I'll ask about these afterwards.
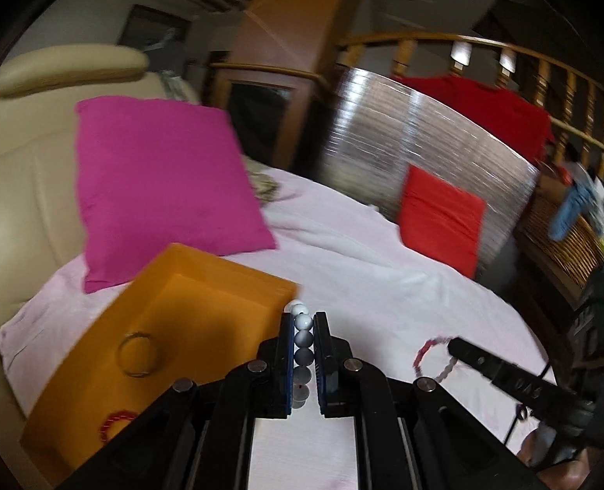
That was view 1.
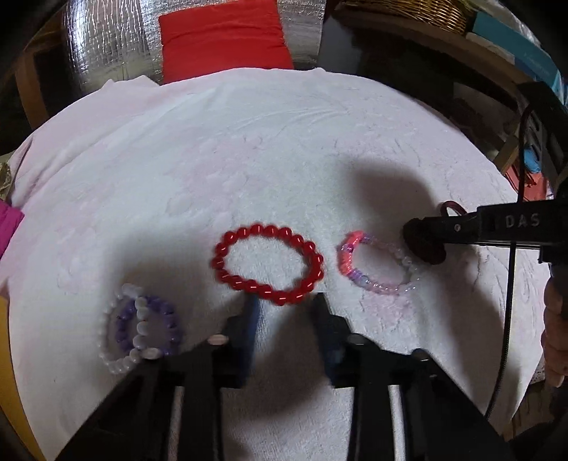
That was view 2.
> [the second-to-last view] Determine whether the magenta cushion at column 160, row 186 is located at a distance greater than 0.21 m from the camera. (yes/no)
Yes
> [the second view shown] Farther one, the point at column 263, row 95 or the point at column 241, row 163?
The point at column 263, row 95
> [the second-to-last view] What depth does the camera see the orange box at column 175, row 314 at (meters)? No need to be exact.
0.29 m
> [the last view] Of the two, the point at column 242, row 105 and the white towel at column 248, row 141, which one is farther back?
The point at column 242, row 105
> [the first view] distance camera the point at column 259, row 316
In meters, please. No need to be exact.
0.33 m
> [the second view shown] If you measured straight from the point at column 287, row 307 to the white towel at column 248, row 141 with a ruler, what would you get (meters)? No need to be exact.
0.17 m
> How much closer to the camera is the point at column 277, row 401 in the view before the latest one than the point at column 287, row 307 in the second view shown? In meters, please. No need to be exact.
0.06 m
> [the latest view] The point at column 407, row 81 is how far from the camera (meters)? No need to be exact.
0.62 m
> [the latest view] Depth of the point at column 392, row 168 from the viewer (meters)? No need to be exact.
0.20 m
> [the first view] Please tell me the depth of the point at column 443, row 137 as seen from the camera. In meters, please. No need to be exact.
0.83 m
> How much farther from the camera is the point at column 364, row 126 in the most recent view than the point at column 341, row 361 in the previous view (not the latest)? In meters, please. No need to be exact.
0.17 m
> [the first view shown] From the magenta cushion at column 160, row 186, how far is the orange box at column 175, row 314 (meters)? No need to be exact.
0.20 m
